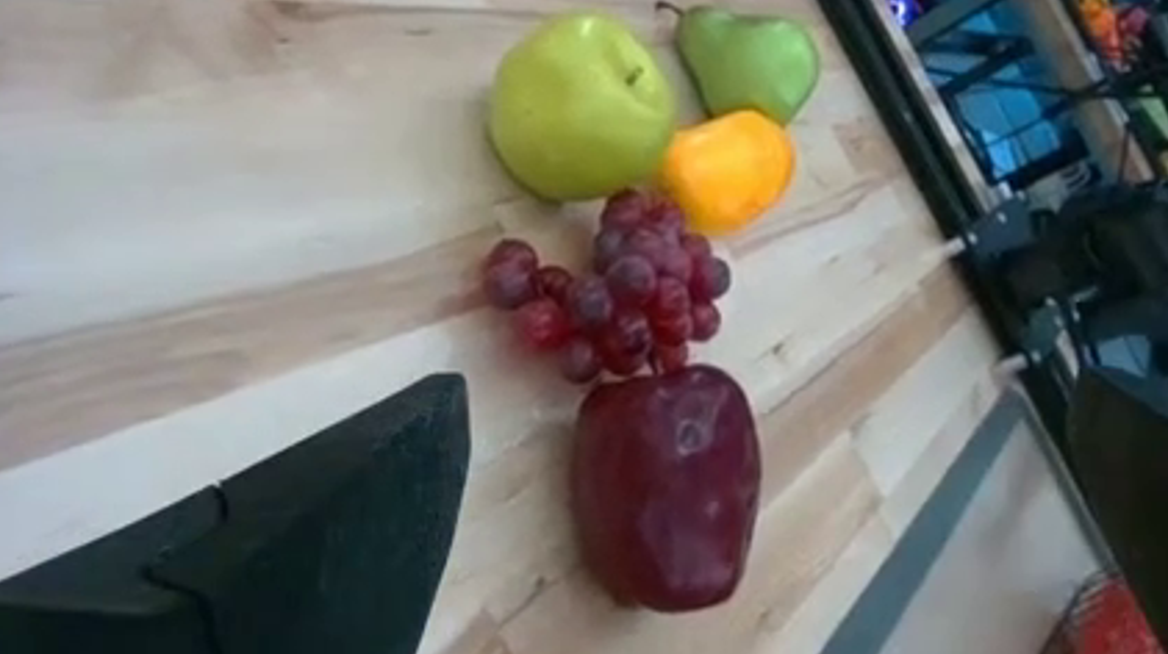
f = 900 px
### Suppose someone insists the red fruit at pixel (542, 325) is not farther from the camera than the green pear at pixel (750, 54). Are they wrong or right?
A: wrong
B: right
B

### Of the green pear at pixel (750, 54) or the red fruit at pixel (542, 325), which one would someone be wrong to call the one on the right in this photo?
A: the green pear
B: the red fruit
B

